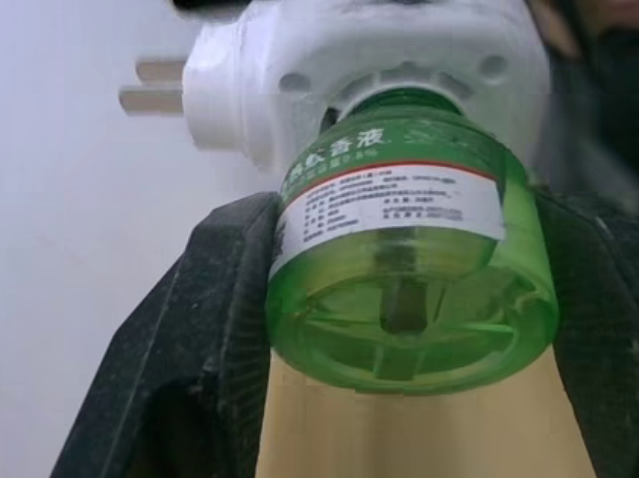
Prompt: How far off is the green bottle from whoever took this picture in centimetres? A rough figure will do. Answer in JSON.
Response: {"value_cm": 7}

Prompt: If you measured the green bottle with a tape, what would you get along its longest side in centimetres? A rough figure will do. Answer in JSON.
Response: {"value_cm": 5}

Prompt: I'm about to grab the green bottle. How wide is it in centimetres? A rough figure will do. Answer in JSON.
Response: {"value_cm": 3}

